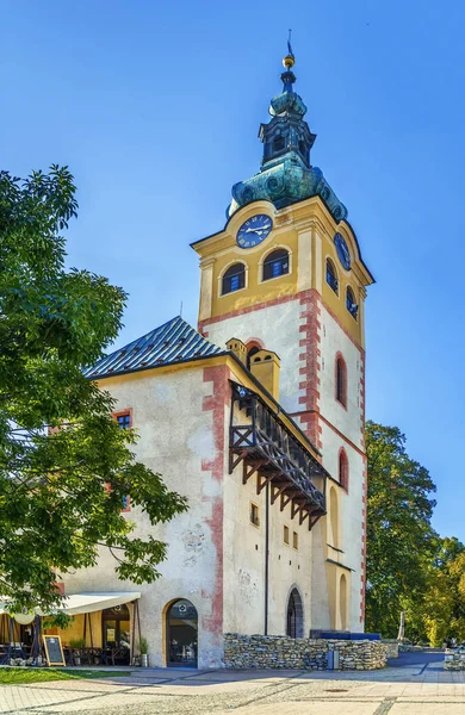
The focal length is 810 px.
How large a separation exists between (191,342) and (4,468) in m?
13.9

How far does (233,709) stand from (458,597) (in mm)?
49754

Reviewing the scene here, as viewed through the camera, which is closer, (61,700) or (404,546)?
(61,700)

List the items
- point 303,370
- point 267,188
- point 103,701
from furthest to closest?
1. point 267,188
2. point 303,370
3. point 103,701

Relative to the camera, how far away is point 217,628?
20.2 meters

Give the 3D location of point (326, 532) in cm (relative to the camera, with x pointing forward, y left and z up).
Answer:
(3047, -353, -658)

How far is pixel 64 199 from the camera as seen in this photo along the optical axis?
32.8ft

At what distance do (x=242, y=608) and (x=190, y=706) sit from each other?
9208mm

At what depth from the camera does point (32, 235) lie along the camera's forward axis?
9461 millimetres

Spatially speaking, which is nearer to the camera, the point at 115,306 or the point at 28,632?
the point at 115,306

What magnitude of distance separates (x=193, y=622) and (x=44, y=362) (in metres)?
13.3

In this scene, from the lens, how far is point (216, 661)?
20.0 m

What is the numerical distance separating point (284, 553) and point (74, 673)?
9.95m

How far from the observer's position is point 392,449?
44.5m

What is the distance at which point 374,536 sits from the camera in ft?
134

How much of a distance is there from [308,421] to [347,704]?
19144mm

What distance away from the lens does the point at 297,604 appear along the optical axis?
2786 cm

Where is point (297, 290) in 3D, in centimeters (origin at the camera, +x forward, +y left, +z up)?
(3444, -277, 287)

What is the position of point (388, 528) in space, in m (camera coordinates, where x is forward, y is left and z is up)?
(41.50, -7.98, -8.78)

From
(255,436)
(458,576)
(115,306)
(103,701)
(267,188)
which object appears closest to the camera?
(115,306)

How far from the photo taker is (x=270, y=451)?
2345cm

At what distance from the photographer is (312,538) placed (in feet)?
99.5

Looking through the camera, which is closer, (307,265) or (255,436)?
(255,436)
